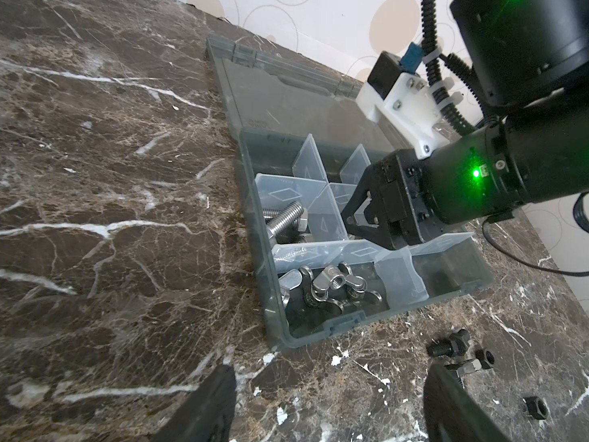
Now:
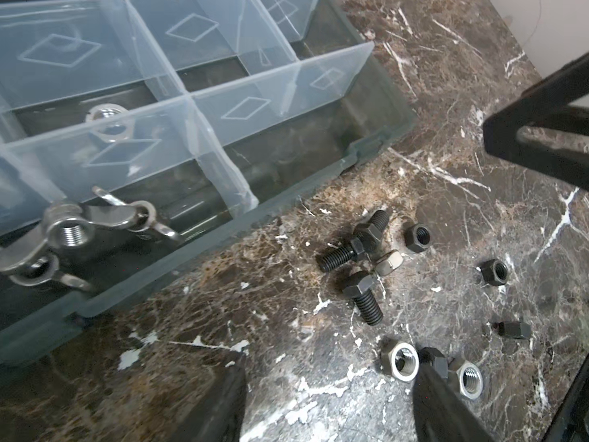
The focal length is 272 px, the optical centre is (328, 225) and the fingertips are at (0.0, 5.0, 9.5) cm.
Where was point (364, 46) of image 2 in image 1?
[469, 233]
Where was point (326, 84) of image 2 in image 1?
[442, 244]
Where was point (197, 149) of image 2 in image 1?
[381, 258]
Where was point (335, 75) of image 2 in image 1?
[448, 242]
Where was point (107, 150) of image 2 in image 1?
[363, 249]
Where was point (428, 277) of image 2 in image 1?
[490, 390]
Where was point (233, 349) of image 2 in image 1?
[382, 381]
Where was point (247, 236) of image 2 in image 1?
[392, 316]
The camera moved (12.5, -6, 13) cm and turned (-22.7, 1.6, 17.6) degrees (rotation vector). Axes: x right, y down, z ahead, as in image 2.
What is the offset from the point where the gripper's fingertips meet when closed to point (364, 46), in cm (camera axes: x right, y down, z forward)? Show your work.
Match in image 1: (469, 233)
Lens distortion: small
Corrected for the turn = (469, 233) rotated by (22.7, -1.6, -17.6) degrees = (452, 75)
Parallax in x = 452 - 364 = 88 px
Pixels from centre = 452 - 328 = 124 px
Depth = (focal length * move right - pixels from centre * move ahead) / parallax = (272 * 12.5 - 124 * 13) / 88 = (3400 - 1612) / 88 = 1788 / 88 = 20.3 cm
Right of the camera ~ 2.7 cm
Down from the camera ~ -12.6 cm
Offset = (right, down, depth) - fingertips = (2.7, -12.6, 20.3) - (0.0, 5.0, 9.5) = (2.7, -17.6, 10.8) cm
If I closed now, would that point be between the fingertips? no
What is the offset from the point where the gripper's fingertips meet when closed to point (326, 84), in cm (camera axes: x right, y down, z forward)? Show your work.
Match in image 1: (442, 244)
Lens distortion: small
Corrected for the turn = (442, 244) rotated by (22.7, -1.6, -17.6) degrees = (425, 97)
Parallax in x = 425 - 326 = 99 px
Pixels from centre = 425 - 328 = 97 px
Depth = (focal length * move right - pixels from centre * move ahead) / parallax = (272 * 12.5 - 97 * 13) / 99 = (3400 - 1261) / 99 = 2139 / 99 = 21.6 cm
Right of the camera ~ -0.1 cm
Down from the camera ~ -10.6 cm
Offset = (right, down, depth) - fingertips = (-0.1, -10.6, 21.6) - (0.0, 5.0, 9.5) = (-0.1, -15.6, 12.1) cm
If I closed now, would that point be between the fingertips? no
